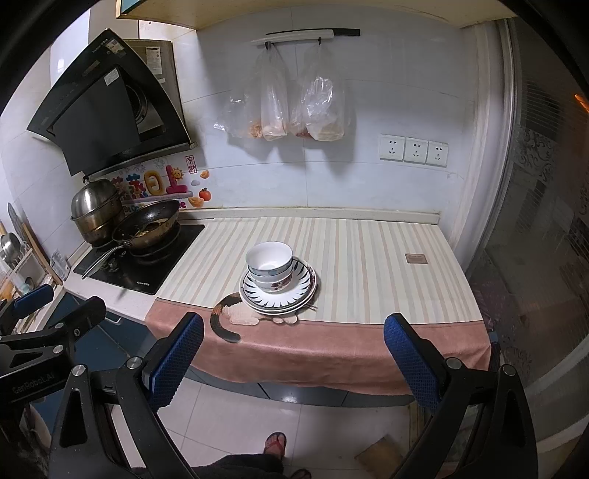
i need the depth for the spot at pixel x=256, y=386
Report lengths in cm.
About 82.4 cm

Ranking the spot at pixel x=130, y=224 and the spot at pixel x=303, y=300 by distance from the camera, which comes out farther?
The spot at pixel x=130, y=224

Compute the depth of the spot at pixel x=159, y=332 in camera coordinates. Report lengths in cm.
About 56.9 cm

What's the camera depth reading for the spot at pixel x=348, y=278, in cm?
About 64.6 cm

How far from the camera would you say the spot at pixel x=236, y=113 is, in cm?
About 61.9 cm

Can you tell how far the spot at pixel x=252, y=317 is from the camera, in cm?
About 56.6 cm

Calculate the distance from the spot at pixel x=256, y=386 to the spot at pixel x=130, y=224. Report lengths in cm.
About 88.8 cm

